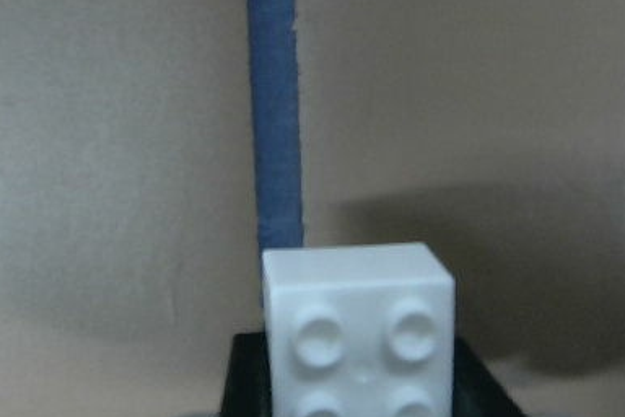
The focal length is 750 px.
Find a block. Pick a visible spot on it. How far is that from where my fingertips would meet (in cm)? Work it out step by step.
Where the fingertips would meet: pixel (360, 373), depth ≈ 16.0 cm
Block: pixel (357, 315), depth ≈ 13.4 cm
Forward = object depth − fingertip depth = 13.4 − 16.0 = -2.6 cm
Right of the fingertips ≈ -0.3 cm
Down from the fingertips ≈ -2.0 cm
Straight-line distance = √(forward² + right² + down²) = √((-2.6)² + (-0.3)² + (-2.0)²) = 3.3 cm
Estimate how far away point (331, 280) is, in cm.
13.5
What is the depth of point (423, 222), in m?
0.162
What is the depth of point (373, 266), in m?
0.140
